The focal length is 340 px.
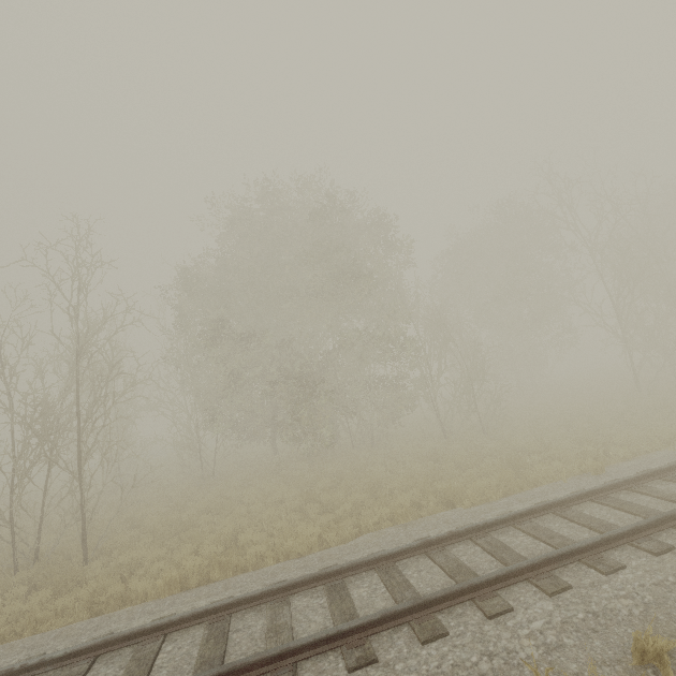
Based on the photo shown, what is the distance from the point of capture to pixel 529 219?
92.9ft

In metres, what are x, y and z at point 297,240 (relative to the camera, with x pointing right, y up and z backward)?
(-2.31, 5.56, -19.53)

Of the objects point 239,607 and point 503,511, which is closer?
point 239,607

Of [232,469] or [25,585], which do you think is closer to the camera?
[25,585]

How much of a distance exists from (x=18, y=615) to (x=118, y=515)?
291 inches

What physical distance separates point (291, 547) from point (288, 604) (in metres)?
2.67

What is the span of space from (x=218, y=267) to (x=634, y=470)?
794 inches

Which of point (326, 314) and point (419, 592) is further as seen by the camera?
point (326, 314)

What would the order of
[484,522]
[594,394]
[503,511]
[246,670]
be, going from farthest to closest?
[594,394] > [503,511] > [484,522] > [246,670]

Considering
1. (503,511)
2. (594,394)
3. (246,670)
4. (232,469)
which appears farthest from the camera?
(594,394)

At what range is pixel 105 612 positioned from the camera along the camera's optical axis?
7549 mm

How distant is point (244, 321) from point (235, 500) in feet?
34.7

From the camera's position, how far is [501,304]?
2744cm

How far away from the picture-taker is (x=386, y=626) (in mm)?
4803

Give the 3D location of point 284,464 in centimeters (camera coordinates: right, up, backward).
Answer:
(-268, -632, -1730)

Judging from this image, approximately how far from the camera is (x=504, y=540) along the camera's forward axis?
6581 mm

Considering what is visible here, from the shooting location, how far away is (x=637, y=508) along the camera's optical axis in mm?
6755

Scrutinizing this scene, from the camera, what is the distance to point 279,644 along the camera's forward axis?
4.86 m

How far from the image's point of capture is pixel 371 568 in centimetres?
632

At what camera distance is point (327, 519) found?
10.1 m

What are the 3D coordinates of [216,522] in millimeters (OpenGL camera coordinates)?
(-4196, -6311, -11837)

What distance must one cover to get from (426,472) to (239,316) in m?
15.0

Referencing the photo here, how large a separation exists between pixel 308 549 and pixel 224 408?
11.0 meters
